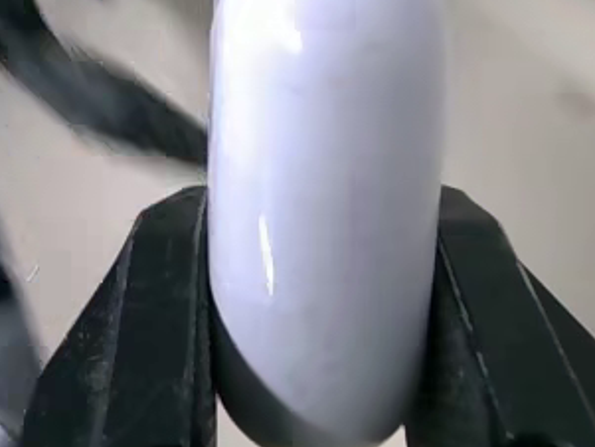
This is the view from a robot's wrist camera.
measured depth of the white earbud case at column 323, row 177 ... 6.5 cm
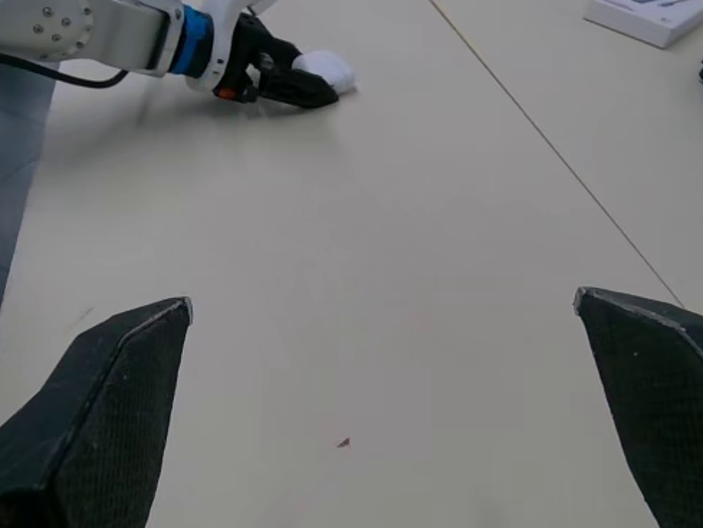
measured depth of the case at column 325, row 71 ... 47.8 cm
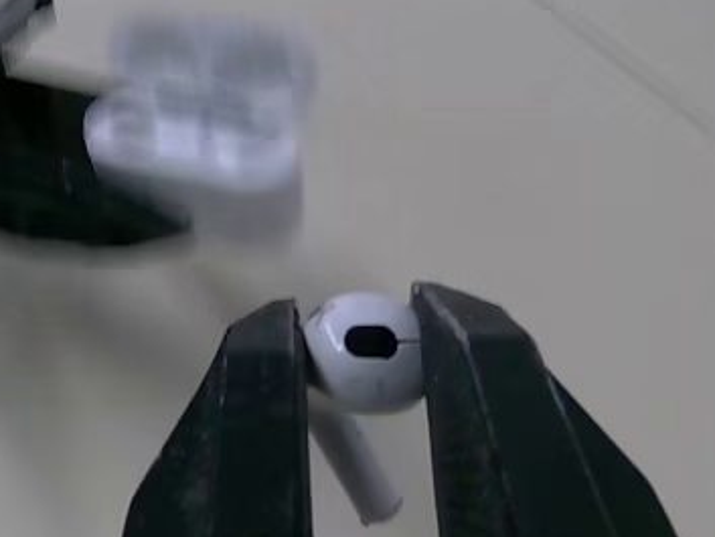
measured depth of the white earbud at column 367, row 353 ... 9.5 cm
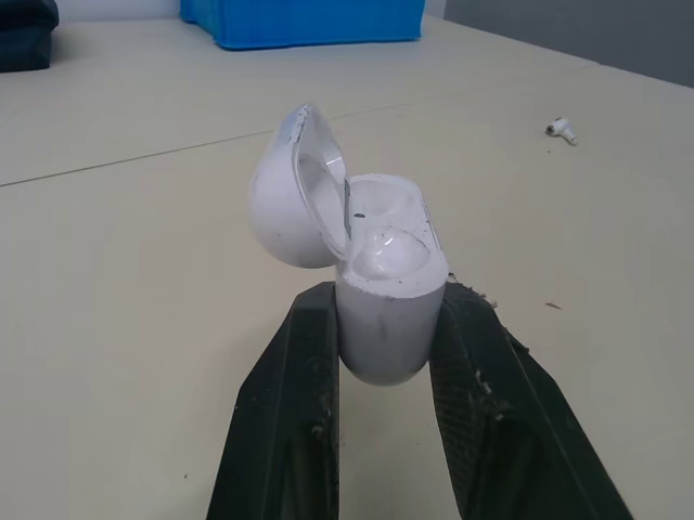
measured depth of the lid at column 292, row 190 ... 7.1 cm
